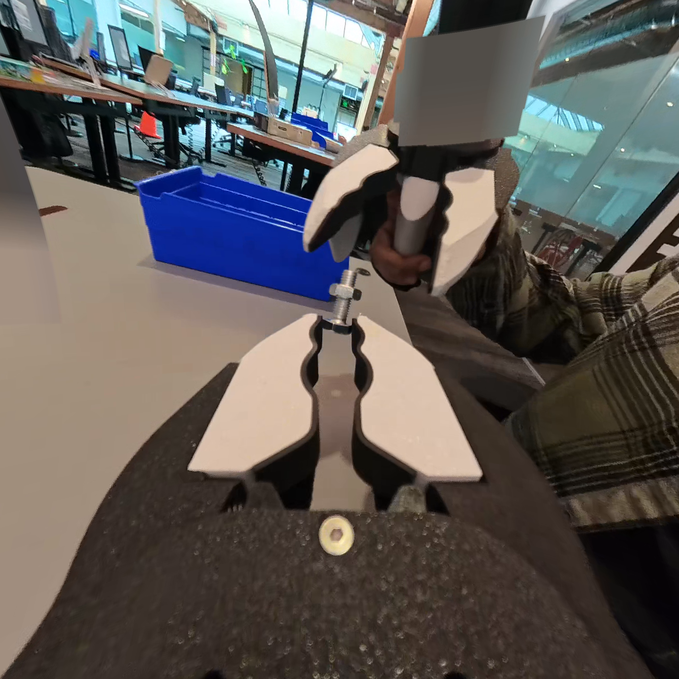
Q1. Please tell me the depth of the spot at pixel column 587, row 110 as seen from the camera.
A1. approx. 2.78m

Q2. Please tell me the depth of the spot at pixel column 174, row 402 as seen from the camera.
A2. approx. 0.24m

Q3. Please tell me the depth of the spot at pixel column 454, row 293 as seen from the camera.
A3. approx. 0.32m

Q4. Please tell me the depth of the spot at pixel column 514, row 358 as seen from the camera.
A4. approx. 2.15m

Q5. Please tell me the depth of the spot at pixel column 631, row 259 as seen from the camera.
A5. approx. 0.65m

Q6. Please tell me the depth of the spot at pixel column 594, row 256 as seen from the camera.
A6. approx. 2.44m

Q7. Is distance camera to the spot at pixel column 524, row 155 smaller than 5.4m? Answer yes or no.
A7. yes

